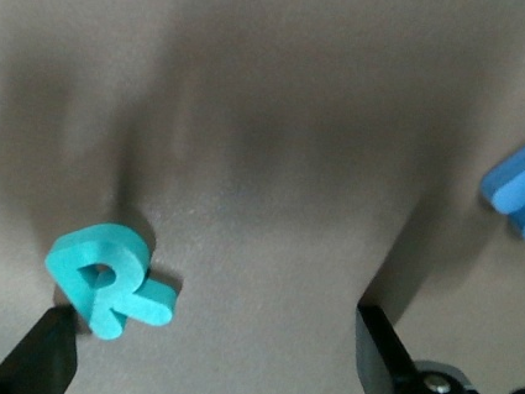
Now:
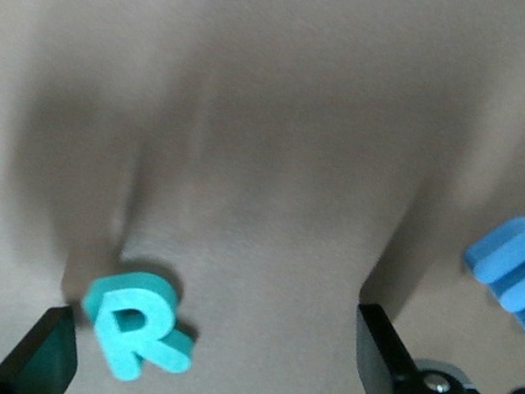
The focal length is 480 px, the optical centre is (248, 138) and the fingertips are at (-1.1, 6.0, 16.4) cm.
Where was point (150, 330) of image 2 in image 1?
[122, 284]
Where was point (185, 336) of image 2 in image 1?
[165, 286]
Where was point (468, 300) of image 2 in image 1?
[487, 234]
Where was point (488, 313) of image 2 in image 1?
[509, 247]
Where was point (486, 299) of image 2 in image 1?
[507, 231]
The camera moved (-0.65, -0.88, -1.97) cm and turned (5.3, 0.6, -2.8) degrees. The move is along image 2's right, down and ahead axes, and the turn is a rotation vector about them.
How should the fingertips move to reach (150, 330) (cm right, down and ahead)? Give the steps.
Same point in image 1: (122, 284)
Lens distortion: small
With the camera's turn undone = (122, 284) rotated by (-5.3, -0.6, 2.8) degrees = (104, 328)
Parallax in x = 104 - 150 = -46 px
Pixels from centre = 104 - 248 = -144 px
Depth = (focal length * move right - pixels from centre * move ahead) / parallax = (480 * (-0.65) - (-144) * (-1.97)) / (-46) = (-312 - 283.68) / (-46) = -595.68 / (-46) = 12.9 cm
Right of the camera = (x - centre x) * depth / focal length = (150 - 248) * 12.9 / 480 = -2.6 cm
Down from the camera = (y - centre y) * depth / focal length = (330 - 138) * 12.9 / 480 = 5.2 cm
From the fingertips = (right, down, depth) - fingertips = (-2.6, 5.2, 12.9) - (-1.1, 6.0, 16.4) = (-1.5, -0.8, -3.5) cm
Would the fingertips close on that exact spot? maybe
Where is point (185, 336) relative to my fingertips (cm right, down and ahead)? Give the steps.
Same point in image 1: (165, 286)
Lens distortion: small
With the camera's turn undone = (165, 286) rotated by (-5.3, -0.6, 2.8) degrees = (148, 332)
Parallax in x = 148 - 185 = -37 px
Pixels from centre = 148 - 248 = -100 px
Depth = (focal length * move right - pixels from centre * move ahead) / parallax = (480 * (-0.65) - (-100) * (-1.97)) / (-37) = (-312 - 197) / (-37) = -509 / (-37) = 13.8 cm
Right of the camera = (x - centre x) * depth / focal length = (185 - 248) * 13.8 / 480 = -1.8 cm
Down from the camera = (y - centre y) * depth / focal length = (336 - 138) * 13.8 / 480 = 5.7 cm
From the fingertips = (right, down, depth) - fingertips = (-1.8, 5.7, 13.8) - (-1.1, 6.0, 16.4) = (-0.7, -0.3, -2.6) cm
Would the fingertips close on that exact spot? maybe
